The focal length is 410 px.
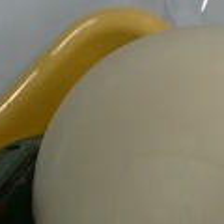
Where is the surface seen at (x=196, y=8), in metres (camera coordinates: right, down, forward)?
(0.031, -0.038, 0.150)

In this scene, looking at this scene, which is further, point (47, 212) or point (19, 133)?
point (19, 133)

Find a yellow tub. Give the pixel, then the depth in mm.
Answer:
[17, 111], 119 mm

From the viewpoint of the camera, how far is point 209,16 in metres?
0.149

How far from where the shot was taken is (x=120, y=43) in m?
0.119

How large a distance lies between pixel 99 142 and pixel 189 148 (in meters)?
0.016

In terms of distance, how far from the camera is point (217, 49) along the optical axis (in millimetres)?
73

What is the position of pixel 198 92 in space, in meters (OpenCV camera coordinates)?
(0.015, -0.003, 0.069)

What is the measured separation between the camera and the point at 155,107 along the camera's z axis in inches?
2.74

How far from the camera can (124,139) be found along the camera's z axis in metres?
0.070

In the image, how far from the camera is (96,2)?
6.13 inches

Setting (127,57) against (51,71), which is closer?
(127,57)

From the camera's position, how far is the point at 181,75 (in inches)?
2.78

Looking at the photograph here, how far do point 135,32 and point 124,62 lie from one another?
0.040 meters

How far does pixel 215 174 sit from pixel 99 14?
0.063m

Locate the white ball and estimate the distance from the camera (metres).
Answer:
(206, 196), 0.065 metres

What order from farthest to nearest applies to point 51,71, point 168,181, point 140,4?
point 140,4
point 51,71
point 168,181

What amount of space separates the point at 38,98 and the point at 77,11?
4.9cm

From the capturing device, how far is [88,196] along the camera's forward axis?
0.234ft
